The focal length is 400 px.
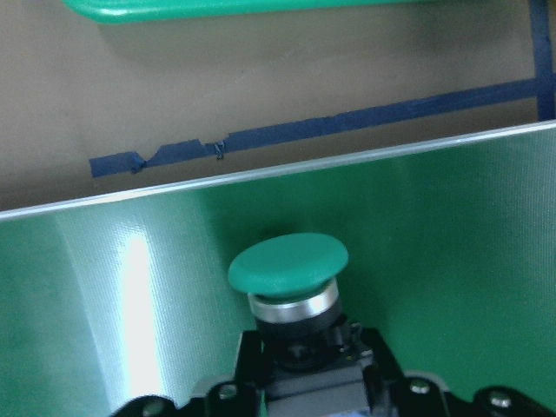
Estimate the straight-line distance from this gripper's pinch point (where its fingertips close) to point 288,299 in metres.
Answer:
0.043

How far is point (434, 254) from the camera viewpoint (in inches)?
6.39

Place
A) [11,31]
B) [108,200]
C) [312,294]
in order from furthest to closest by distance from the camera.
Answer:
1. [11,31]
2. [108,200]
3. [312,294]

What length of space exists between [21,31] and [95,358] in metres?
0.163

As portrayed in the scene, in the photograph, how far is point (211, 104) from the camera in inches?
8.34

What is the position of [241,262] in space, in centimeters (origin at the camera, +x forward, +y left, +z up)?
(14.3, 1.4, -1.9)

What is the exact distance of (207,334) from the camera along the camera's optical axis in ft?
0.538

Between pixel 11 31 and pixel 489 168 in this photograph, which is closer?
pixel 489 168

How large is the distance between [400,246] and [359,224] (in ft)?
0.062

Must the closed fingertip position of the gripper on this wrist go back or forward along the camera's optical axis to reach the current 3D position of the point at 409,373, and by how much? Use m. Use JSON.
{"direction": "back", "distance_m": 0.044}

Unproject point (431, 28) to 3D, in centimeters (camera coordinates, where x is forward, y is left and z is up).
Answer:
(21.1, -7.9, 9.4)

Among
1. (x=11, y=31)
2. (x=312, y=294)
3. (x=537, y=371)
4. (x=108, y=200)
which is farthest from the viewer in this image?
(x=11, y=31)

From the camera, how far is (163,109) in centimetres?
21.1

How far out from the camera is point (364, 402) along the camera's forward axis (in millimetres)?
106

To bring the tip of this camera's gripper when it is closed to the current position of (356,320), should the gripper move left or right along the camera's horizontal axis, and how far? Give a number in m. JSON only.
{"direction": "right", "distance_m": 0.020}

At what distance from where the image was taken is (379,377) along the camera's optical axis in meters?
0.118

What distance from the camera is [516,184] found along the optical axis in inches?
6.24

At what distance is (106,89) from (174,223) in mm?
98

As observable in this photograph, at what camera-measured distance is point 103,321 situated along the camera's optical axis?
16.1 centimetres

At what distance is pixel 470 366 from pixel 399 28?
0.166 meters

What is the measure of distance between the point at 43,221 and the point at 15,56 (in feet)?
0.348

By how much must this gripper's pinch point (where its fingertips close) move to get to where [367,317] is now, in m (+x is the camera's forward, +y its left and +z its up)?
(0.006, -0.024, 0.013)

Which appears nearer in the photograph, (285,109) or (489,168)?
(489,168)

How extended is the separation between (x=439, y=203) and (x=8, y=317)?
17.4 centimetres

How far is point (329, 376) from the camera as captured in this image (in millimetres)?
122

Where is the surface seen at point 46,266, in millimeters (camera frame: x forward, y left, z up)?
(155, 90, -22)
